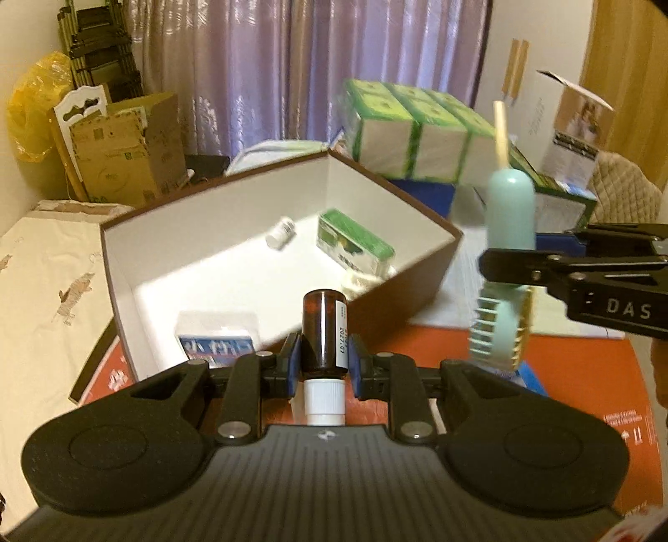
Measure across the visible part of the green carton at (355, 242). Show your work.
Real span: about 6.3 cm
Opposite edges: (340, 265), (365, 228)
Span in the image = sqrt((365 - 340)^2 + (265 - 228)^2) = 45 px
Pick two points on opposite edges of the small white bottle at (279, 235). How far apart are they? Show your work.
Real span: about 5.3 cm
Opposite edges: (268, 246), (294, 222)
Span in the image = sqrt((294 - 268)^2 + (246 - 222)^2) = 35 px
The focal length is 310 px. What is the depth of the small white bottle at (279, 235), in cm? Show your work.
Depth = focal length * real span / span in the image = 310 * 5.3 / 35 = 46.9 cm
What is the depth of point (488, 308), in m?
0.17
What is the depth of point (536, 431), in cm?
5.0
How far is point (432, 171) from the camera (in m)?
0.44
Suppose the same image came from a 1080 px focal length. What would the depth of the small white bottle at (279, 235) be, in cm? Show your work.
Depth = focal length * real span / span in the image = 1080 * 5.3 / 35 = 163.5 cm
